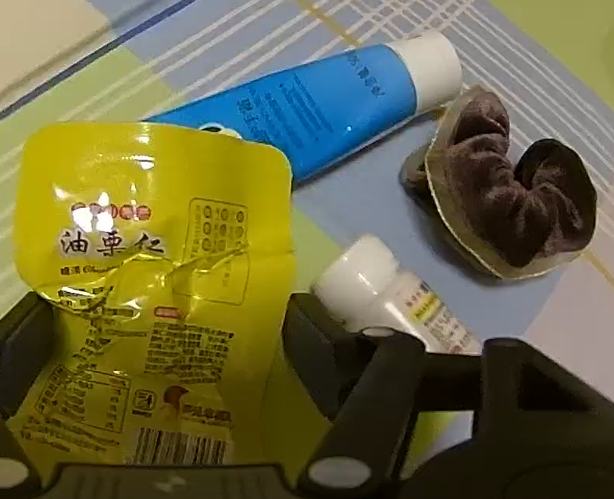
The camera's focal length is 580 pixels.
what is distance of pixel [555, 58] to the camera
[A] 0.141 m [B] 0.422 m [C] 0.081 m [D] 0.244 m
[D]
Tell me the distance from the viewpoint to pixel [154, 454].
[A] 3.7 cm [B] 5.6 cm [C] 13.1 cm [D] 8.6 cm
[C]
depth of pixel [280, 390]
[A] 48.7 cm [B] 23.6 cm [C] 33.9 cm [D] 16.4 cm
[D]
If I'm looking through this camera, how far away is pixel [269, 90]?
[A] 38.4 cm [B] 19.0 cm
[B]
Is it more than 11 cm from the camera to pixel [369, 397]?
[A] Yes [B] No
[B]
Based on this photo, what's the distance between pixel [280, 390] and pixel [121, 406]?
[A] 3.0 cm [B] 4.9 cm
[B]
